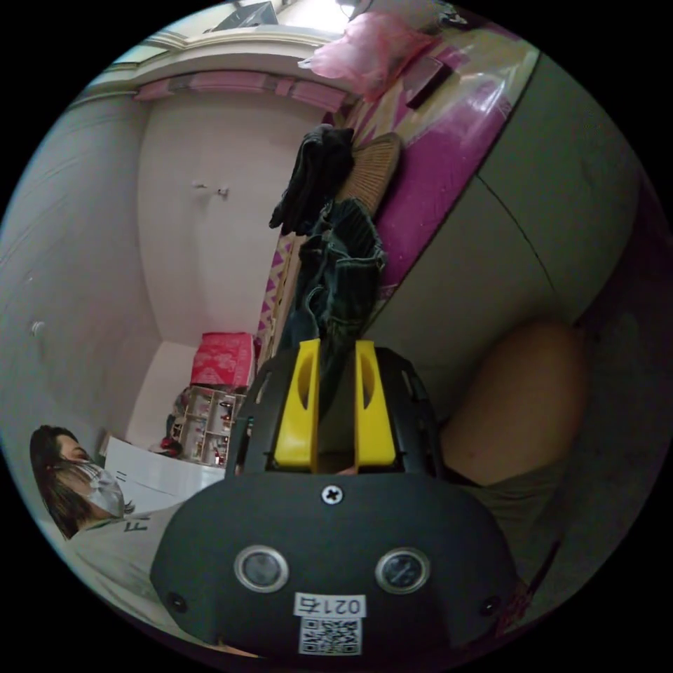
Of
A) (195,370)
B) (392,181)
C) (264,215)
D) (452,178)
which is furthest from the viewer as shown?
(195,370)

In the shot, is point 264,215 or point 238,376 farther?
point 238,376

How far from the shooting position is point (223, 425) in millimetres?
2713

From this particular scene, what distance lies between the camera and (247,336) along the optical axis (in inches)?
124.68

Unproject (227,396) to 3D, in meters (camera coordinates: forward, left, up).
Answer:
(2.946, 1.840, -0.890)

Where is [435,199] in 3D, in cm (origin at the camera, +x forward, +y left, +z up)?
(12.1, -7.5, 11.0)

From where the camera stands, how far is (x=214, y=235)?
191.6 cm

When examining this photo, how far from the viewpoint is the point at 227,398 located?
2.94 metres

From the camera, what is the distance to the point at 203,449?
2366 mm

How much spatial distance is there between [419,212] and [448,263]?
4.9 cm

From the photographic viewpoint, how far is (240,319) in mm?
2958

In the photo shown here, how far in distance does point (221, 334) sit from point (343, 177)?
3392 mm

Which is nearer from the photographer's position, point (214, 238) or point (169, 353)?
point (214, 238)

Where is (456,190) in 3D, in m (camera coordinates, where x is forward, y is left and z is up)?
(0.102, -0.082, 0.107)

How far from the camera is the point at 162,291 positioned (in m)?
2.37

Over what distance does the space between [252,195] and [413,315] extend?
2316mm

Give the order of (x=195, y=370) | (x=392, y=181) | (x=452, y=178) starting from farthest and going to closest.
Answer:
(x=195, y=370)
(x=392, y=181)
(x=452, y=178)

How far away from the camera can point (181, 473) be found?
1780 mm

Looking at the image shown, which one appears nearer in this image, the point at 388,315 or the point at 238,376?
the point at 388,315

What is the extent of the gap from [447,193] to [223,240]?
2623 mm

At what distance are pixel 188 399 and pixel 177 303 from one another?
1559 millimetres

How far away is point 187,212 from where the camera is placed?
1.63m

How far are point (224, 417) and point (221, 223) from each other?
278.5cm
